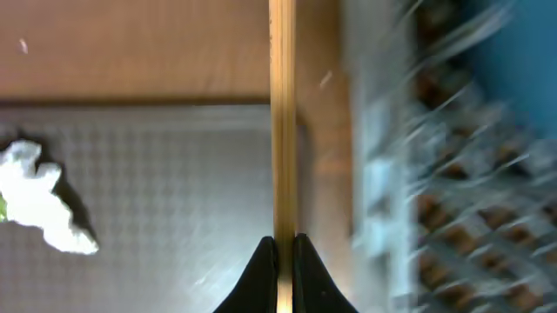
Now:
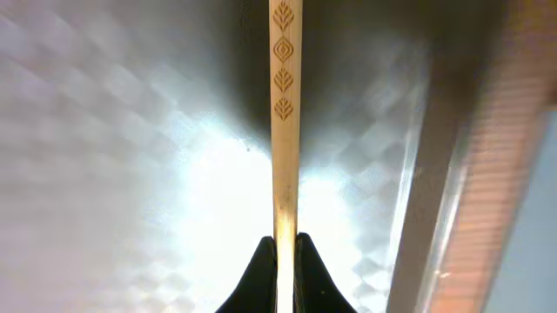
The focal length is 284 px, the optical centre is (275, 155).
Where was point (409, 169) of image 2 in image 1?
hidden
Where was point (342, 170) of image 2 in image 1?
hidden
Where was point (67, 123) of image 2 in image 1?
[153, 235]
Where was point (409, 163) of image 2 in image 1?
hidden
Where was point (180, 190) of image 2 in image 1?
[196, 270]
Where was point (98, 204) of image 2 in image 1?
[155, 276]
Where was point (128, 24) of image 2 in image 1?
[189, 200]
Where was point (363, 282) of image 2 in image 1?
out of view
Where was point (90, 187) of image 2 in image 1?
[154, 266]
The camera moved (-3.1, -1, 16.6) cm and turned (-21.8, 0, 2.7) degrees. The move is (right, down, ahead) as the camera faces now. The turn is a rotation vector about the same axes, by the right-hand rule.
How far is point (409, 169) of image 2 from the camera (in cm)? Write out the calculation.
In image 1: hidden, so can't triangulate
Depth: about 11.9 cm
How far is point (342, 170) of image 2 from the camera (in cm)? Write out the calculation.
In image 1: hidden, so can't triangulate
Depth: about 12.1 cm
